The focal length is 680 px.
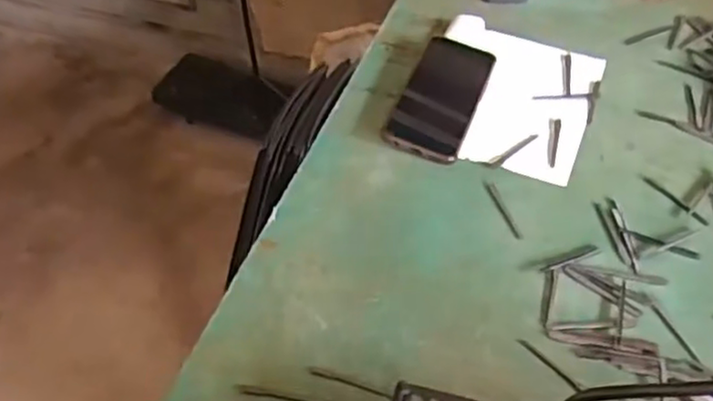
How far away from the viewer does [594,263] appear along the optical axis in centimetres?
56.9

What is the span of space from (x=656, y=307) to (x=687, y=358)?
46mm

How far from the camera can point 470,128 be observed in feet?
2.19

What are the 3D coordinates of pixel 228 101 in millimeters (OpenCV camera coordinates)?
(-292, -225, 1559)

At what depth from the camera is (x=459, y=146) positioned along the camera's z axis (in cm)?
65.5

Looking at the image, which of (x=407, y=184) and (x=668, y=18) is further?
(x=668, y=18)

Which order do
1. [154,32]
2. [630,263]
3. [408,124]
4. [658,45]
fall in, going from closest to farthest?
1. [630,263]
2. [408,124]
3. [658,45]
4. [154,32]

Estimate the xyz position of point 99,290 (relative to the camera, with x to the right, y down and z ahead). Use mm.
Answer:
(-477, 167, 1271)

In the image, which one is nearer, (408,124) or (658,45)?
(408,124)

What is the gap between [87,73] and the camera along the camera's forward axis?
1741mm

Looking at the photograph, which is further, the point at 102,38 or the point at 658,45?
the point at 102,38

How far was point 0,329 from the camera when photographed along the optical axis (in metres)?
1.22

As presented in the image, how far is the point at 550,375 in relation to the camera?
50.2 cm

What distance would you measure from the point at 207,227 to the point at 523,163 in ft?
2.81

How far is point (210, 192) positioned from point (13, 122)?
0.55m

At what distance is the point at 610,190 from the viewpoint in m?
0.62

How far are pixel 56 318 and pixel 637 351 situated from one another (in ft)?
3.44

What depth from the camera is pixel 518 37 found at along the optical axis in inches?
29.97

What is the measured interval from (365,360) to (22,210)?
45.63 inches

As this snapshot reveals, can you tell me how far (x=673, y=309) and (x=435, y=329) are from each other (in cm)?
18.9

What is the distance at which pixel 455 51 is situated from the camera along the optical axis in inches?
29.15

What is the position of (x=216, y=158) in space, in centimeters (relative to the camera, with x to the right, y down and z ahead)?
(-30.5, -9.3, 149.4)

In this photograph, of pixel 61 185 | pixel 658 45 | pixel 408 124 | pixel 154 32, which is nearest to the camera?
pixel 408 124
